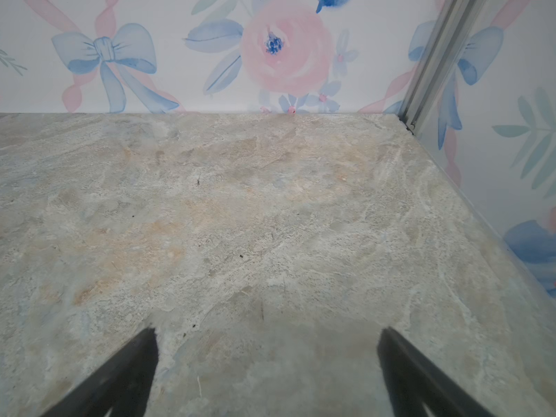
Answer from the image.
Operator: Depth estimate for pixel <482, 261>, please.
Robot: ~9.1 in.
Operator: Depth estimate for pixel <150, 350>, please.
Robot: ~3.4 in.
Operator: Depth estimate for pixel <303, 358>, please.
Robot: ~6.7 in.
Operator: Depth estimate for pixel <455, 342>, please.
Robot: ~7.2 in.
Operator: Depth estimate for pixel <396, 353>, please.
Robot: ~3.3 in.
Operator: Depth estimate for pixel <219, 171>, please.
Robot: ~11.7 in.
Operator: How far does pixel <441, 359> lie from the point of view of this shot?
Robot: ~6.9 in.
